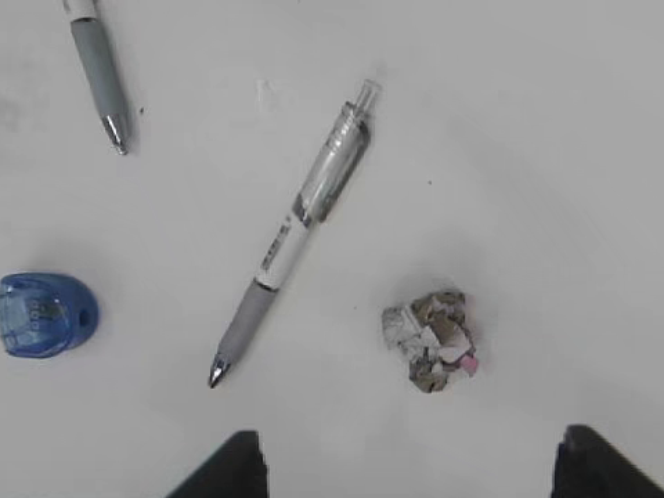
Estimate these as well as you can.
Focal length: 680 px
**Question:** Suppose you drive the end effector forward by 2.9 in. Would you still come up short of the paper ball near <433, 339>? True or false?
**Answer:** true

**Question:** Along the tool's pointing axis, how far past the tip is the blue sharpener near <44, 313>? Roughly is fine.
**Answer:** Close to 18 cm.

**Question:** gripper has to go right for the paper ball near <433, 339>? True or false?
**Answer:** true

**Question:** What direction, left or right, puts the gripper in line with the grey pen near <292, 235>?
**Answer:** For the grey pen near <292, 235>, it's left.

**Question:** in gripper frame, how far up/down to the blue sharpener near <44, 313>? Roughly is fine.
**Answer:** It's 5 cm down in the gripper's frame.

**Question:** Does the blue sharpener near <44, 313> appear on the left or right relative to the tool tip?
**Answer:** Left for the blue sharpener near <44, 313>.

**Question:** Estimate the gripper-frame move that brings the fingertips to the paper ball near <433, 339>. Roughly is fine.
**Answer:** It's 1 cm right, 5 cm down and 14 cm forward in the gripper's frame.

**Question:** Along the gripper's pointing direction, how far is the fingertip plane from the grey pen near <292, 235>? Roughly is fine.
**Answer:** 17 cm forward.

